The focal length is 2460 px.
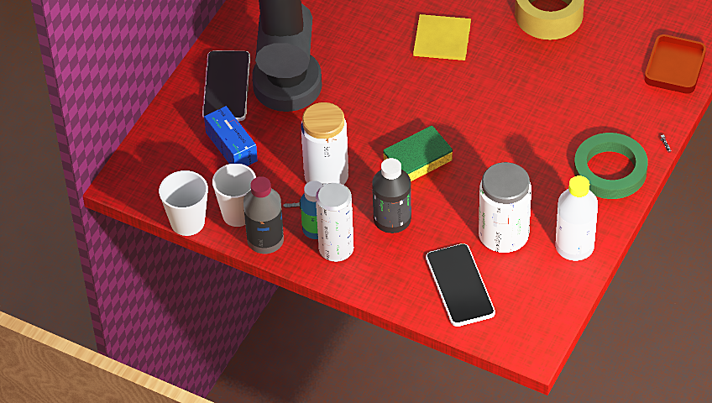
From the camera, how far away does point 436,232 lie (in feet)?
12.32

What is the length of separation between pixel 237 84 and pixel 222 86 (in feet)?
0.08

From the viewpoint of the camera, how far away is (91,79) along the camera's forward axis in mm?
3696

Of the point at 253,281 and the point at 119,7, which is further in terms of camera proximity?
the point at 253,281

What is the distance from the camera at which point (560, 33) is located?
3982mm

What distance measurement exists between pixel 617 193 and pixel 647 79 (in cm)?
23.9

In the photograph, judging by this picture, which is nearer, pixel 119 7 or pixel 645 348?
pixel 119 7

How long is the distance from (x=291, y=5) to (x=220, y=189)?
0.30 meters

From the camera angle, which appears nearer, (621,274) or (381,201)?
(381,201)

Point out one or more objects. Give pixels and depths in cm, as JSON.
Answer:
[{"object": "box", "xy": [230, 137], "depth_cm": 382.7}, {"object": "tray", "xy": [675, 64], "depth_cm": 394.8}]

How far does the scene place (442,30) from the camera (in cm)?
399.9

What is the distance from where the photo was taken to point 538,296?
12.062 ft

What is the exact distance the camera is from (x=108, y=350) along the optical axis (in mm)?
4143

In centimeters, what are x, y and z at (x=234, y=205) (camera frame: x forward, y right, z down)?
(371.7, -18.3, 0.6)

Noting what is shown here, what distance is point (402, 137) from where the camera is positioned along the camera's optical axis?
12.706 ft

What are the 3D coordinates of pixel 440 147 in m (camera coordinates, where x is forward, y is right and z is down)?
(3.823, 0.131, -0.084)

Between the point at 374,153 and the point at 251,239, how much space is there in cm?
26.5

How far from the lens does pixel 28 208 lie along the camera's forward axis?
16.289 ft
